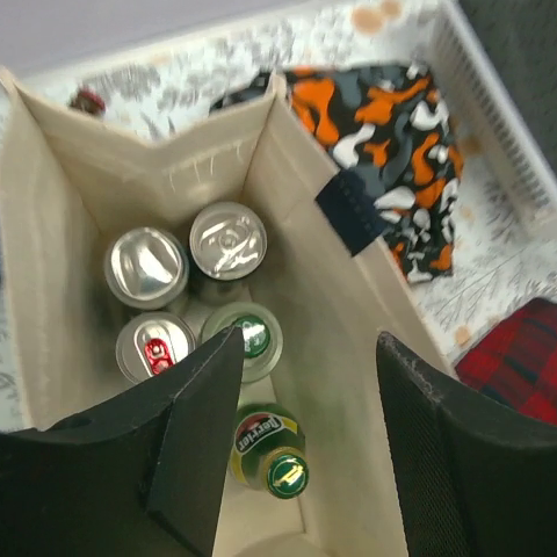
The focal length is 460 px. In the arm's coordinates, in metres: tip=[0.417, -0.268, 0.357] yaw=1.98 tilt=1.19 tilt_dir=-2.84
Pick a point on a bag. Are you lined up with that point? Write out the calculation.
Bag: at (80, 180)
Where the gripper would land if lowered straight down: (228, 392)
Error right in the image ≈ -0.107 m
Error up in the image ≈ 0.105 m
Image right, in the arm's axes = (cos(yaw), sin(yaw)) = (cos(1.98), sin(1.98)) = (-0.398, 0.917)
Image up, in the arm's axes = (-sin(yaw), cos(yaw)) = (-0.917, -0.398)
Move = error right * image right + error up * image up = -0.107 * (-0.398, 0.917) + 0.105 * (-0.917, -0.398) = (-0.054, -0.140) m
Target = tip + move = (0.417, -0.268) + (-0.054, -0.140) = (0.363, -0.408) m
Distance to move = sqrt((-0.054)^2 + (-0.140)^2) = 0.150 m
Lined up (within 0.02 m)? 0.150 >= 0.02, so no
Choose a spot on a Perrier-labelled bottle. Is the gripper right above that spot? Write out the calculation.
Perrier-labelled bottle: at (268, 461)
Where the gripper would land if lowered straight down: (228, 392)
Error right in the image ≈ 0.012 m
Error up in the image ≈ -0.049 m
Image right, in the arm's axes = (cos(yaw), sin(yaw)) = (cos(1.98), sin(1.98)) = (-0.398, 0.917)
Image up, in the arm's axes = (-sin(yaw), cos(yaw)) = (-0.917, -0.398)
Move = error right * image right + error up * image up = 0.012 * (-0.398, 0.917) + (-0.049) * (-0.917, -0.398) = (0.040, 0.031) m
Target = tip + move = (0.417, -0.268) + (0.040, 0.031) = (0.457, -0.237) m
Distance to move = sqrt(0.040^2 + 0.031^2) = 0.051 m
Lined up (within 0.02 m)? 0.051 >= 0.02, so no
